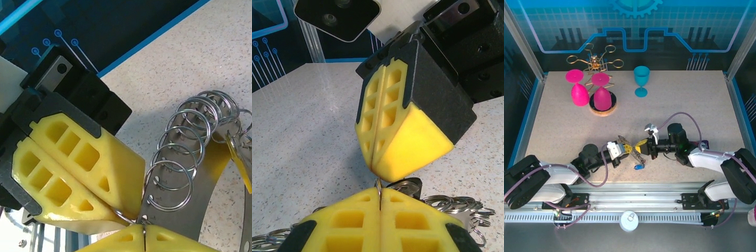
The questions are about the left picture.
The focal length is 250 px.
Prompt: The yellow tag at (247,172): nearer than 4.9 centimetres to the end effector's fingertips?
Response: Nope.

